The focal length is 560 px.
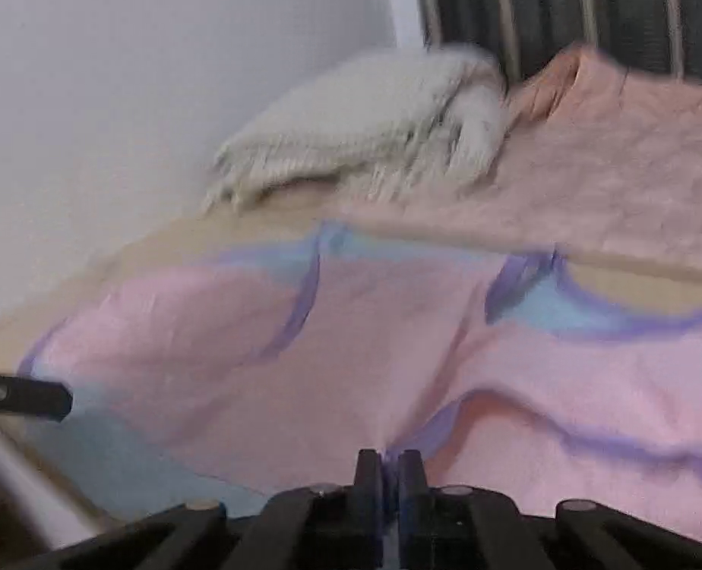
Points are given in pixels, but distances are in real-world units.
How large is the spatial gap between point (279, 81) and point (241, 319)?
21.46 inches

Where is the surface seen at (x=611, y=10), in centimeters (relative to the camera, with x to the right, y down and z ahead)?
(39.2, -43.4, 73.6)

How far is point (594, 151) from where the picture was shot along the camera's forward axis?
0.58m

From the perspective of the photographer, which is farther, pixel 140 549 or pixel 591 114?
pixel 591 114

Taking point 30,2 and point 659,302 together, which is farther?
point 30,2

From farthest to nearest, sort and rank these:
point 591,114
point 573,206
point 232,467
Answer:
point 591,114 > point 573,206 > point 232,467

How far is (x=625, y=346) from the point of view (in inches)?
9.98

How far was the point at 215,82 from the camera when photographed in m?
0.71

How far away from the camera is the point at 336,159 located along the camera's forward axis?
569mm

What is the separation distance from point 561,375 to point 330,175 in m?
0.40

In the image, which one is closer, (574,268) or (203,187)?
(574,268)

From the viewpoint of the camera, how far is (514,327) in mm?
291

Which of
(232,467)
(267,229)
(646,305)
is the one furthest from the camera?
(267,229)

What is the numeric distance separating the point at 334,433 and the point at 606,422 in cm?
11.4

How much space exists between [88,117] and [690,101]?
79.0 cm

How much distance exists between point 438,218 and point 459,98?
0.21 metres

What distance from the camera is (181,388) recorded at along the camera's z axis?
0.30 metres

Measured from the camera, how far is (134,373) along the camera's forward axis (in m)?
0.32

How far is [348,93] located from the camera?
24.65 inches

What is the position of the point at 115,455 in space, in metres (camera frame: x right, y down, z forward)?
(-0.118, 0.082, 0.255)

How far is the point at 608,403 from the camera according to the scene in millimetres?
218

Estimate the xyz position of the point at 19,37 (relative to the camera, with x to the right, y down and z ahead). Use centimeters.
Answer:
(-35.0, -26.7, 48.3)

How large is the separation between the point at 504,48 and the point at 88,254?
2.277 feet
